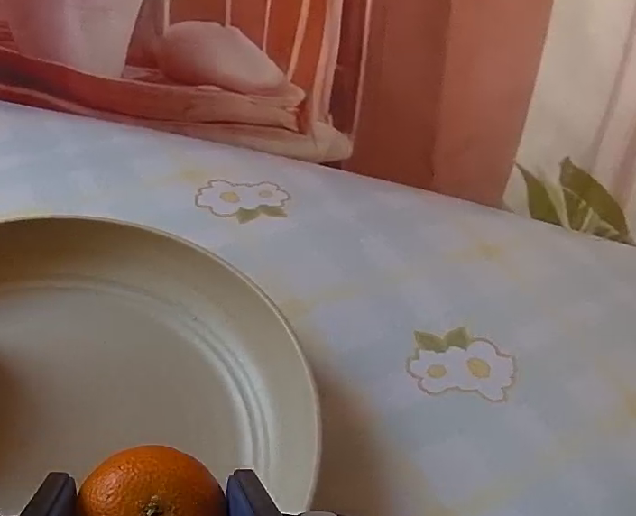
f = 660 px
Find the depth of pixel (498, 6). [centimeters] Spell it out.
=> Thirty-eight centimetres
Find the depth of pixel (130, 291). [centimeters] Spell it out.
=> Twenty-five centimetres
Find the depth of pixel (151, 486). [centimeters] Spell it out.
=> Twelve centimetres
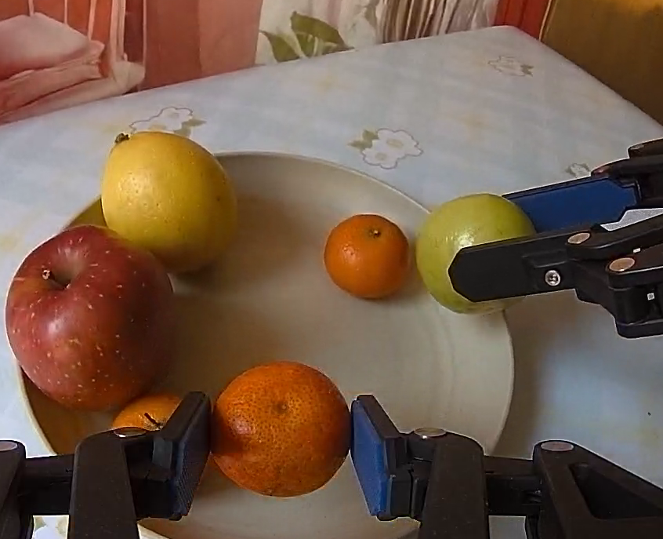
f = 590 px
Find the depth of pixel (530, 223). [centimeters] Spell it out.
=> Twenty-one centimetres
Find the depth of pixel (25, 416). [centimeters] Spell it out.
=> Twenty centimetres
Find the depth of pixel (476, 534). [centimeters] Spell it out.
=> Seven centimetres
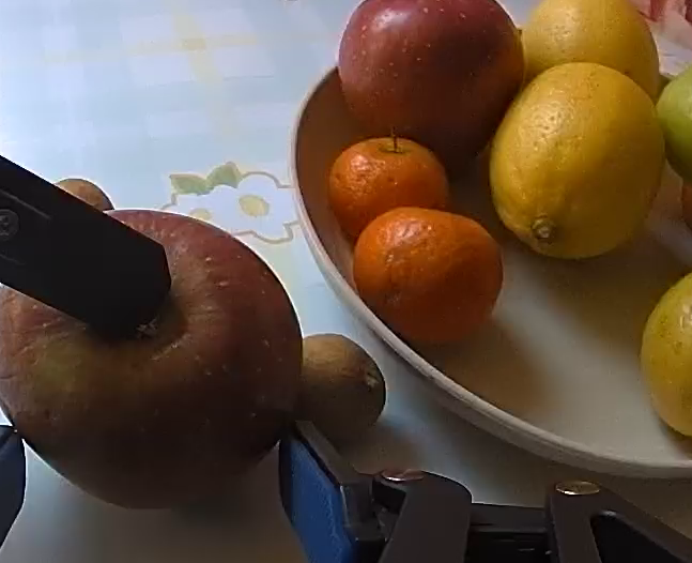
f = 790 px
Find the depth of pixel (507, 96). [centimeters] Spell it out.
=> Twenty-four centimetres
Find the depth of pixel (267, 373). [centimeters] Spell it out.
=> Thirteen centimetres
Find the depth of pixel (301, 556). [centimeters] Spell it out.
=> Eighteen centimetres
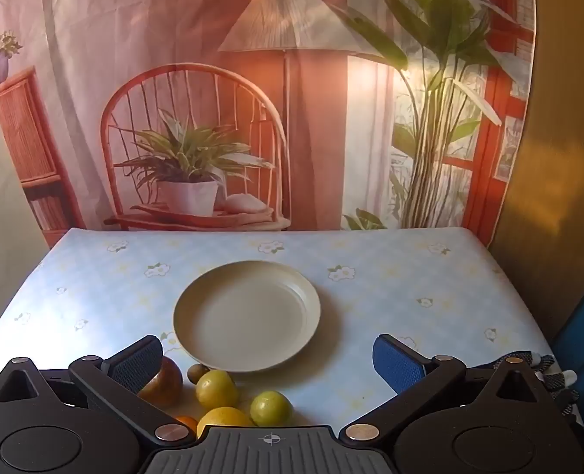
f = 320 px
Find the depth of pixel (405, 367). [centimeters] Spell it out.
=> Ten centimetres
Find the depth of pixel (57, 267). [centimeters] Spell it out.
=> Fifty-three centimetres
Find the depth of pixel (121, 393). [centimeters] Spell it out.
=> Six centimetres
